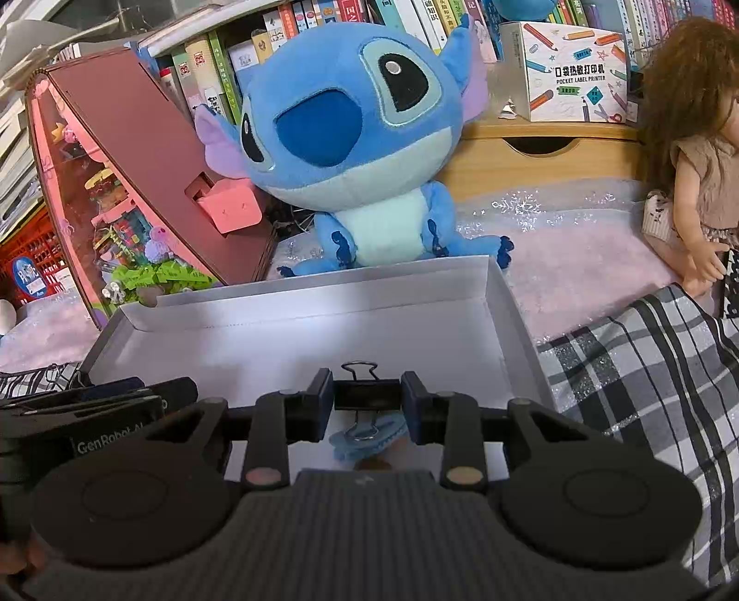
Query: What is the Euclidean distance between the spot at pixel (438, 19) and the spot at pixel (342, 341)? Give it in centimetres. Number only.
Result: 30.2
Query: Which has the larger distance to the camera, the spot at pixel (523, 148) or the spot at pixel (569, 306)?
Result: spot at pixel (523, 148)
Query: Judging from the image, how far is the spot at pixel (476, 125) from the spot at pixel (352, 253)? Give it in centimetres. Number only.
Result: 15.9
